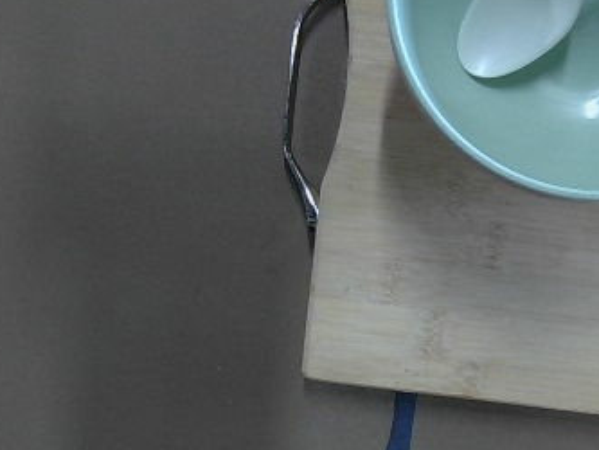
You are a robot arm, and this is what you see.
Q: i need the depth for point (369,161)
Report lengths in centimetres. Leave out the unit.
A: 33.5
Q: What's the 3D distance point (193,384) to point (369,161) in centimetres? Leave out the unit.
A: 11.8
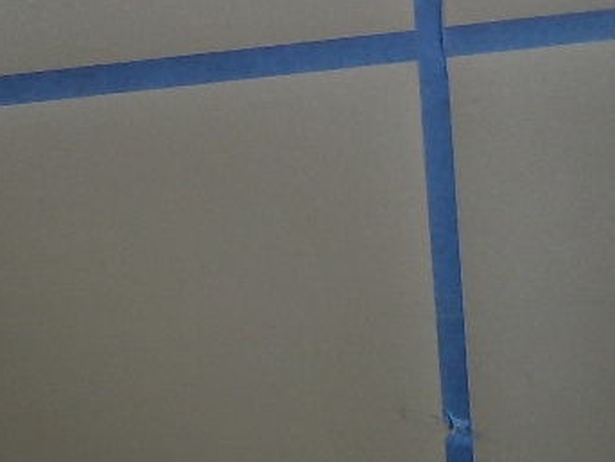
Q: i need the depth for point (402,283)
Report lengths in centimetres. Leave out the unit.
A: 29.6
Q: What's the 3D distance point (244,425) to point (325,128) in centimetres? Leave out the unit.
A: 11.0
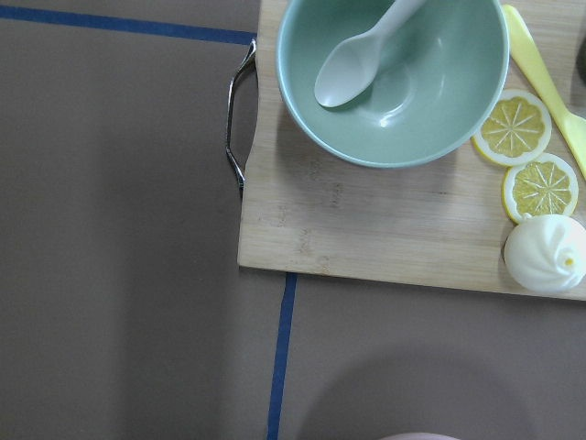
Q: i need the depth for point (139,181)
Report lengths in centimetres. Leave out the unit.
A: 33.7
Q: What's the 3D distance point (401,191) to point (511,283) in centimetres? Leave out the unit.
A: 11.4
